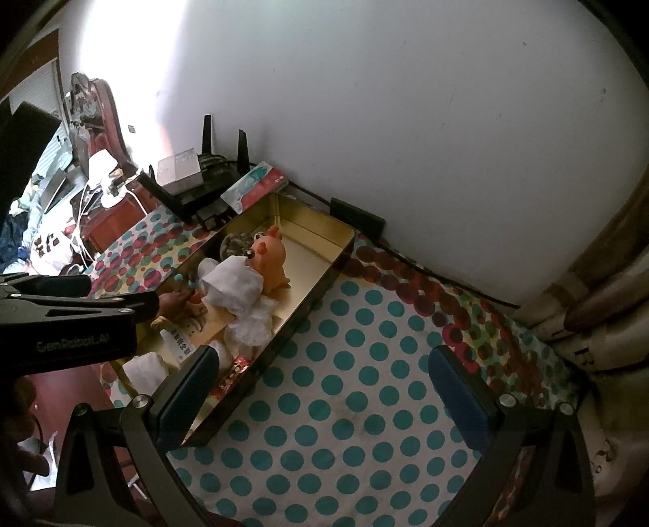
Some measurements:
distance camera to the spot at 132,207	768 millimeters.
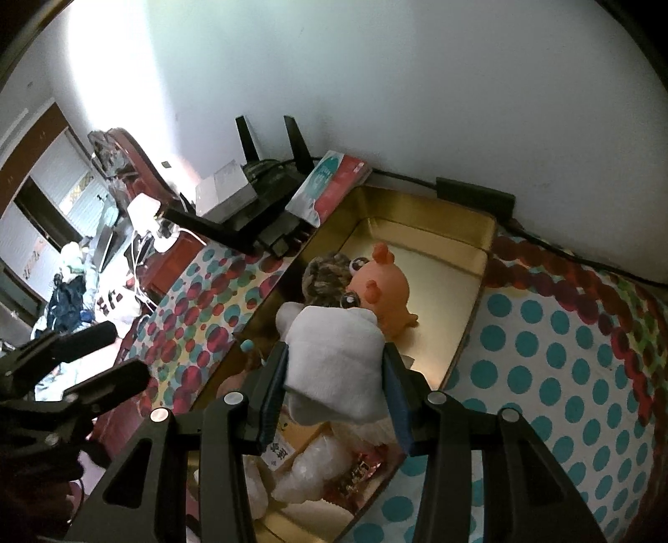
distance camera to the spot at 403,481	150 millimeters.
